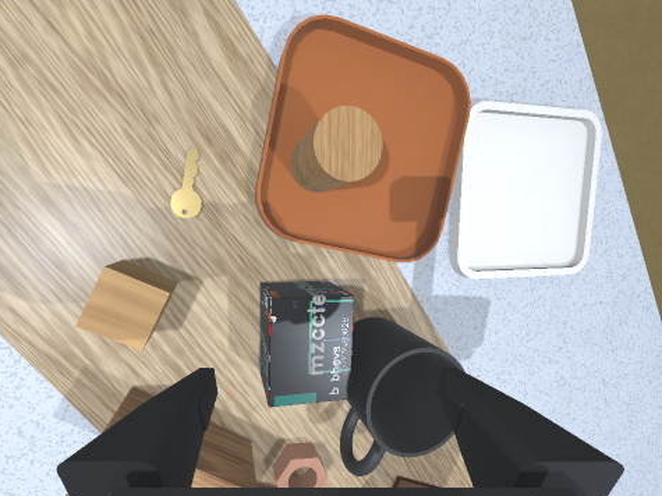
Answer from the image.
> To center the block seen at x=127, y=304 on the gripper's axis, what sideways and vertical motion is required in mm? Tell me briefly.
Move 120 millimetres to the left and 4 millimetres up.
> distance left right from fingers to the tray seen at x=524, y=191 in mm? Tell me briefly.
192 millimetres to the right, more or less.
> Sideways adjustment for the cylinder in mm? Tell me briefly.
Estimate: 8 millimetres to the right.
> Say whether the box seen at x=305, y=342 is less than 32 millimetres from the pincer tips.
no
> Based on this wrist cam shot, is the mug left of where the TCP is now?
no
